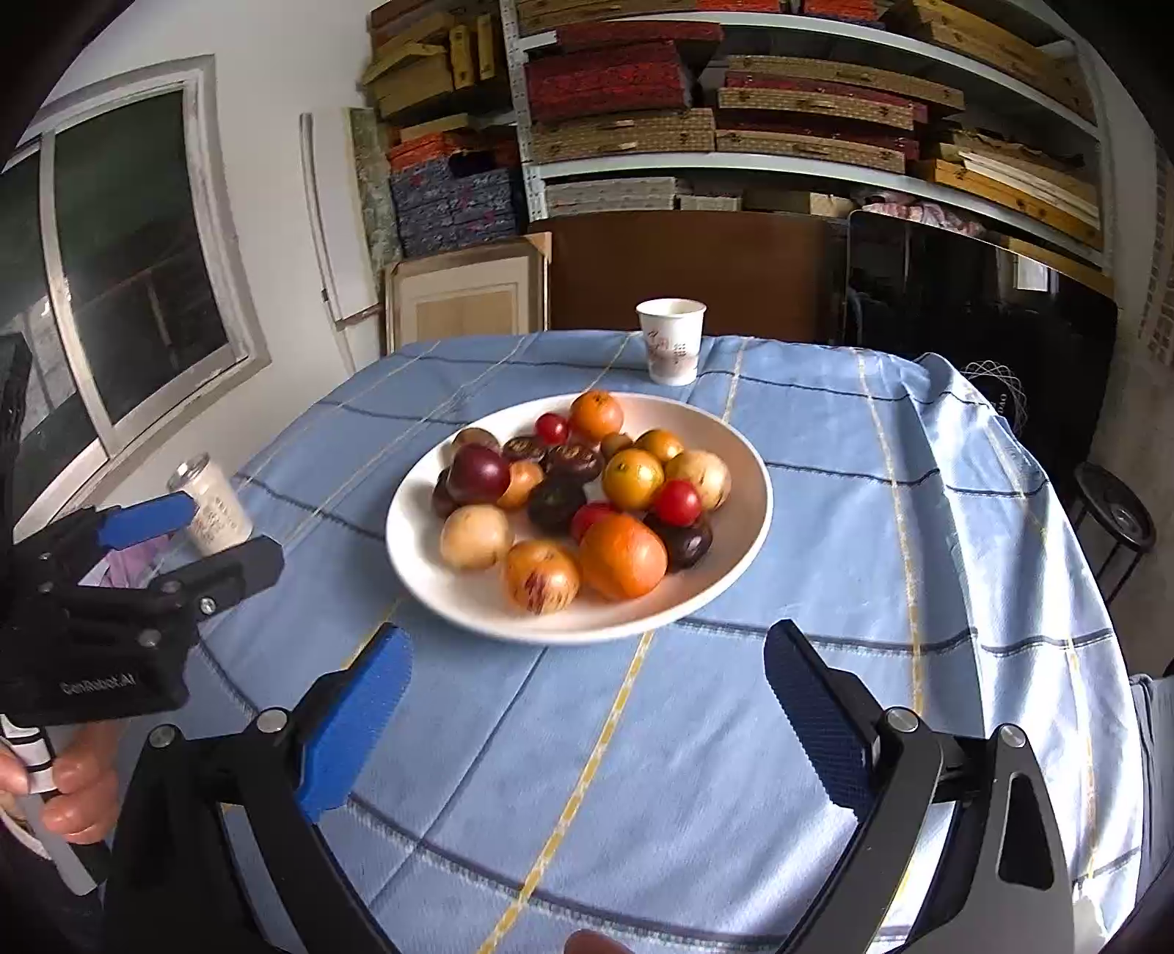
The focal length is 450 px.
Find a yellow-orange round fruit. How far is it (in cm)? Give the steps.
Location: (596, 415)
Opposite edges: (580, 432), (614, 397)
Size in the image = √((614 - 580)² + (432 - 397)²) = 49 px
True size ≈ 4.0 cm
Distance = focal length × true size / size in the image = 450 × 4.0 / 49 = 36.7 cm
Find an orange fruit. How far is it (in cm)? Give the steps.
Location: (621, 555)
Opposite edges: (586, 532), (656, 585)
Size in the image = √((656 - 586)² + (585 - 532)²) = 88 px
True size ≈ 4.5 cm
Distance = focal length × true size / size in the image = 450 × 4.5 / 88 = 23.0 cm
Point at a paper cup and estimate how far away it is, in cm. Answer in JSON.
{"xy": [670, 323], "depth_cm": 43.0}
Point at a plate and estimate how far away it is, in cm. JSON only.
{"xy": [470, 601], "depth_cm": 25.3}
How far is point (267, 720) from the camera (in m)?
0.062
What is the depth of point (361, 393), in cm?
56.1
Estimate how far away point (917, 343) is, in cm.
90.8
